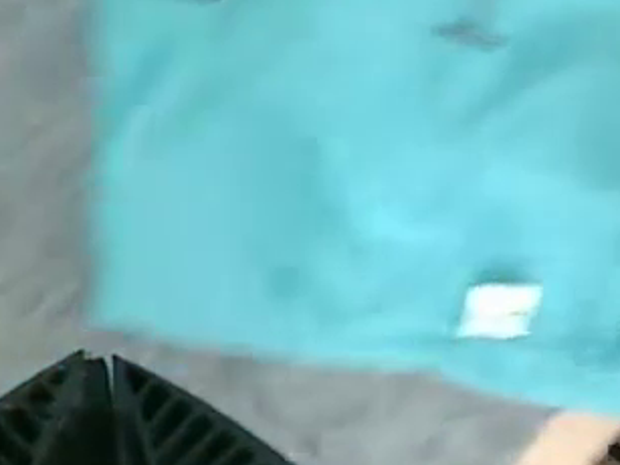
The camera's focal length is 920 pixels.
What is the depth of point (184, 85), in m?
0.218
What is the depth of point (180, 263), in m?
0.229
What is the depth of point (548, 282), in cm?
22.9
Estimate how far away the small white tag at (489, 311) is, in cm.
22.7
